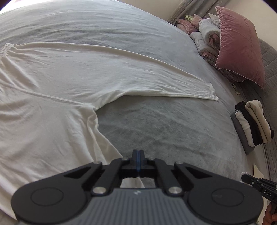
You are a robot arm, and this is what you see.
Which sits further from the lens, the grey bed cover at pixel (155,129) or pixel (242,151)?
[a] the grey bed cover at pixel (155,129) [b] pixel (242,151)
b

Please report the distance between the lens and pixel (156,82).
[a] 17.5 cm [b] 29.1 cm
b

Give the depth of pixel (113,37) relative to the camera.
[a] 9.7 cm [b] 18.0 cm [c] 5.2 cm [d] 33.4 cm
d

